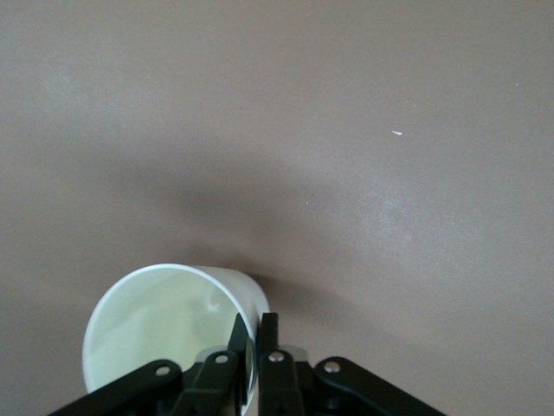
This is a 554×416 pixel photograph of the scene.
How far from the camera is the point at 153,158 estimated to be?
0.229 metres

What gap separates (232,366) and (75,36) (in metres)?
0.246

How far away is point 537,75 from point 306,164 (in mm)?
153

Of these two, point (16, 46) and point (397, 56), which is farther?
point (16, 46)

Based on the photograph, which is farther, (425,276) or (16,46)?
(16,46)

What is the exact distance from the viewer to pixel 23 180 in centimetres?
23.8

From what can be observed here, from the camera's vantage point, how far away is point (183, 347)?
207 millimetres

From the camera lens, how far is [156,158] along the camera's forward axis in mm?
229

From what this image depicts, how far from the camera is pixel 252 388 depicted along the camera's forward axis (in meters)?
0.133

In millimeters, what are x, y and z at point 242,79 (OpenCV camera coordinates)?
(-24, -87, 223)

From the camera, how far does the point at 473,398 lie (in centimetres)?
21.4

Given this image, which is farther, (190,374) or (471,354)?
(471,354)

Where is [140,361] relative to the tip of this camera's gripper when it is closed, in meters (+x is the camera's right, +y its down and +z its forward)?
(-0.063, 0.021, 0.013)

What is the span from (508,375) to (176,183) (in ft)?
0.819

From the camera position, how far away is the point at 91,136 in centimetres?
23.3

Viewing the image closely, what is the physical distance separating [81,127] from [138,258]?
10.0cm

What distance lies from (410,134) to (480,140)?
4.4 cm

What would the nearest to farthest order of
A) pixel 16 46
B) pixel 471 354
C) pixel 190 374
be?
pixel 190 374, pixel 471 354, pixel 16 46

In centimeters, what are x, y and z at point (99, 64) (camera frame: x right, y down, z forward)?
(-12.5, -10.1, 23.1)

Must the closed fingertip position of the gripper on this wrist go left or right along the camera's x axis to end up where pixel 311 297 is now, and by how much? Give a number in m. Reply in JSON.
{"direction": "right", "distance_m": 0.032}

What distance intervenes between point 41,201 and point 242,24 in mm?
187

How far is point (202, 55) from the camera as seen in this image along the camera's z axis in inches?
8.84

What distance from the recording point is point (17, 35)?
0.236m

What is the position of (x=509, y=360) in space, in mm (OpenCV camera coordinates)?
(147, 96, 211)

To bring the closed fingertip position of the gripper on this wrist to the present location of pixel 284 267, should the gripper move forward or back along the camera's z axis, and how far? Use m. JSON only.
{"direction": "forward", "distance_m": 0.059}

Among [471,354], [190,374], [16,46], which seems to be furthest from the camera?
[16,46]

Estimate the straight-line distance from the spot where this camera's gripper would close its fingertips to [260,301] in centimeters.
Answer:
3.3
